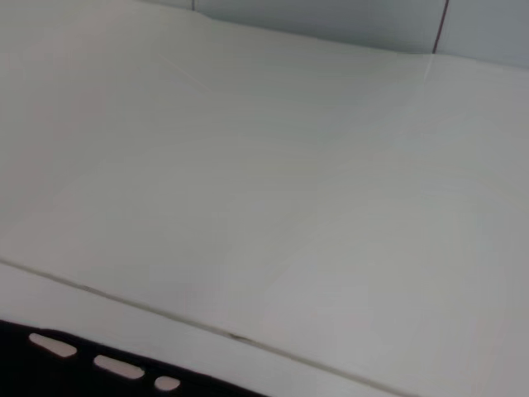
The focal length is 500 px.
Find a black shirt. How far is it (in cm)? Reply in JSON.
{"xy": [25, 377], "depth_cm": 29.2}
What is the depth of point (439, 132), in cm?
57.1
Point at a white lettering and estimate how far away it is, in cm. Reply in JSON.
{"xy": [115, 366], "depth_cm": 30.1}
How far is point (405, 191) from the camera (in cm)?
47.1
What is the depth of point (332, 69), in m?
0.697
